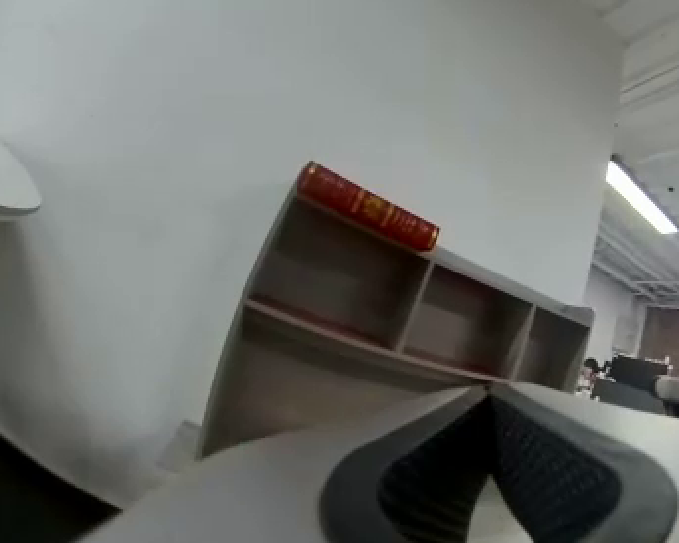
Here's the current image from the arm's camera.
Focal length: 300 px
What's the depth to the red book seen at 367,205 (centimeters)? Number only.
53.0
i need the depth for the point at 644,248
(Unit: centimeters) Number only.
237.1
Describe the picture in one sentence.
A tilted wrist-camera view shows a gripper in front of a grey shelf unit with empty compartments and a red and gold book-like object on top, against a white wall with an office area at the right.
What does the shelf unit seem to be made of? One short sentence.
It seems to be made of wood or wood-like board.
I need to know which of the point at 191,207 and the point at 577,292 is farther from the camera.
point at 577,292
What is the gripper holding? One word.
Nothing
